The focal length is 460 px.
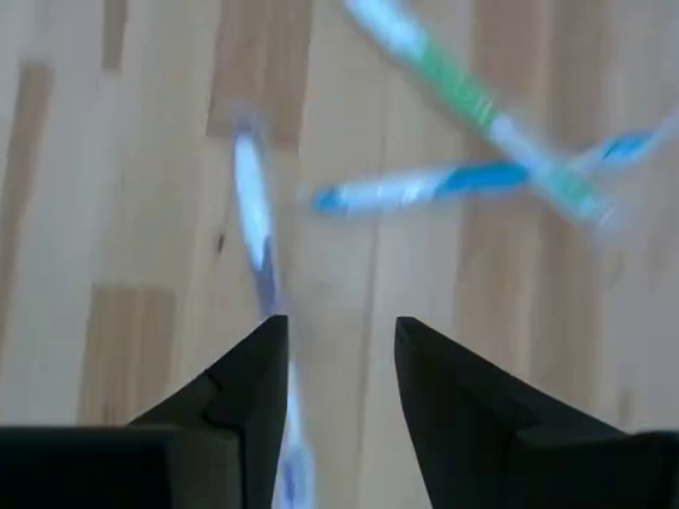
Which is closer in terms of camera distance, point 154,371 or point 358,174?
point 154,371

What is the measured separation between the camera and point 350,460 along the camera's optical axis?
0.223 m

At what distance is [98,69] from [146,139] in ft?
0.131

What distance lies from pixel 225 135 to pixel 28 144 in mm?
90

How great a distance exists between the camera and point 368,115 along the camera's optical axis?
23.8 cm

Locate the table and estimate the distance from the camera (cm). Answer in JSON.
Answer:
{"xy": [14, 212], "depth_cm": 19.4}

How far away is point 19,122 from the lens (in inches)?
7.77

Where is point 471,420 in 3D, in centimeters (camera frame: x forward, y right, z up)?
(7.0, 1.9, -2.5)

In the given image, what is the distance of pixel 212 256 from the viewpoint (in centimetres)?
21.4

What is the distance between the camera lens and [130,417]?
0.656ft

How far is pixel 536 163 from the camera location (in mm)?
253

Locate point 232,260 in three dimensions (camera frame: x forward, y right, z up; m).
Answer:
(0.216, -0.051, -0.003)

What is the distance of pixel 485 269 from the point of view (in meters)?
0.247

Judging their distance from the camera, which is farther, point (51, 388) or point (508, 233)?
point (508, 233)

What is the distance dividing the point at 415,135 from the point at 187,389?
20.4 cm

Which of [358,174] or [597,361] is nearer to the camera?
[358,174]

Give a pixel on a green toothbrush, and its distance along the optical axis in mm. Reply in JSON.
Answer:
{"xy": [467, 98], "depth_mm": 251}

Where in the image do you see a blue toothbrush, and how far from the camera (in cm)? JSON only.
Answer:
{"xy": [454, 184], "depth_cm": 24.1}

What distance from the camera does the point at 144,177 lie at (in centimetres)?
20.9

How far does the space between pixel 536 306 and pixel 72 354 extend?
23.1cm
